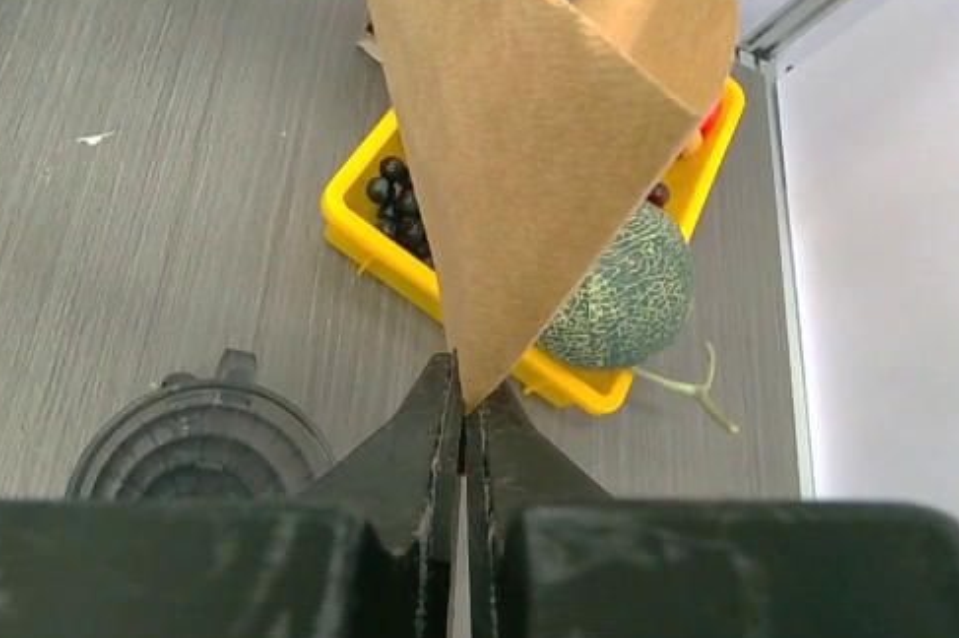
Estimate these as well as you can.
Suppose the camera sits at the origin with axes x right, y down, z forward. Where, in centimeters, is the green melon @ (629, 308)?
(9.1, 1.3, 46.3)

